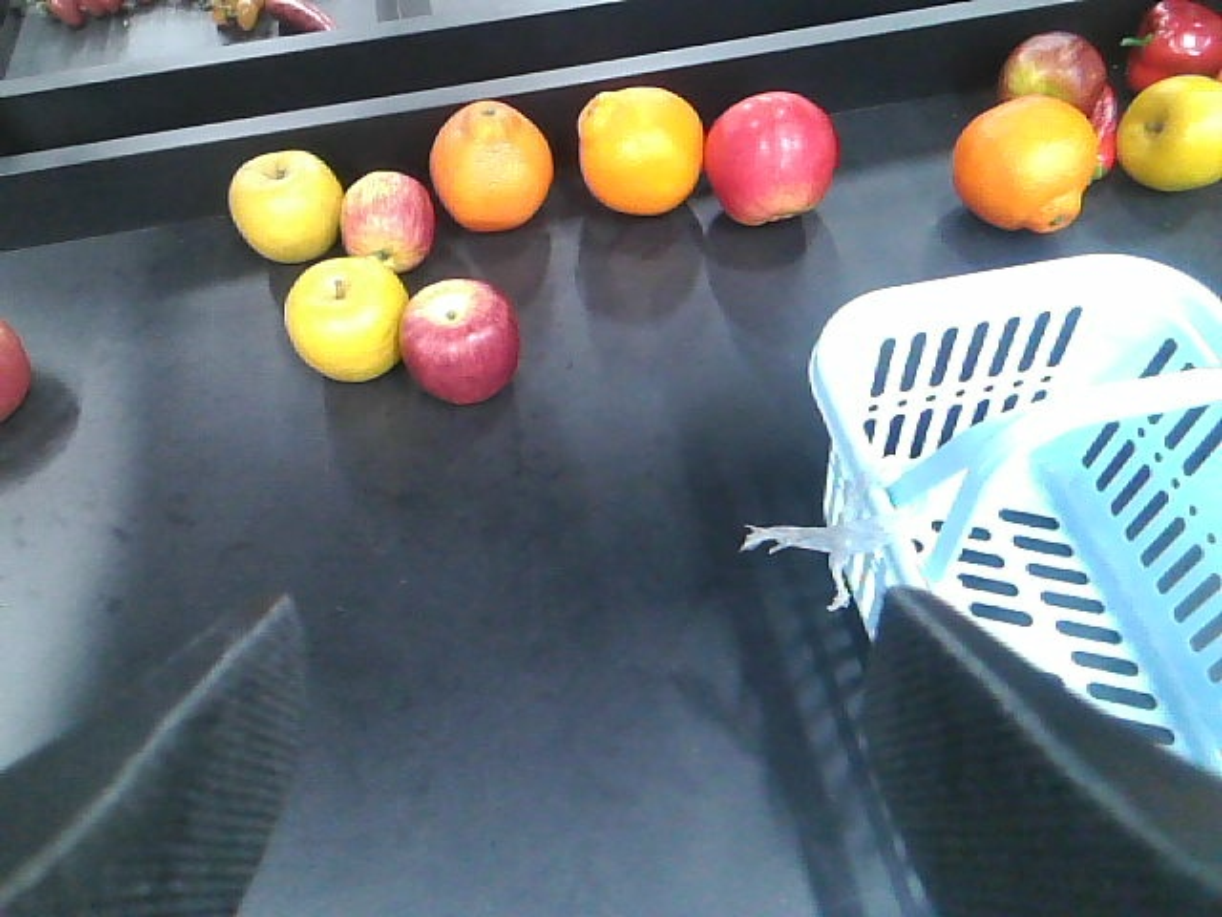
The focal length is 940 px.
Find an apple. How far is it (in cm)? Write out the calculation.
Location: (461, 342)
Opposite edges: (460, 279), (460, 404)
Span in the image = 404 - 279 = 125 px
Real span ≈ 7.9 cm
Distance from the camera = focal length · real span / span in the image = 940 · 7.9 / 125 = 59.4 cm
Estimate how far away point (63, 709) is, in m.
0.515
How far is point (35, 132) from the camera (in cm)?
79.5
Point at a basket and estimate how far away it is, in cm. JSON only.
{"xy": [1024, 415], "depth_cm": 31.2}
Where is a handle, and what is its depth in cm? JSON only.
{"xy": [974, 453], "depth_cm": 32.6}
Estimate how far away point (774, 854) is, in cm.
45.3
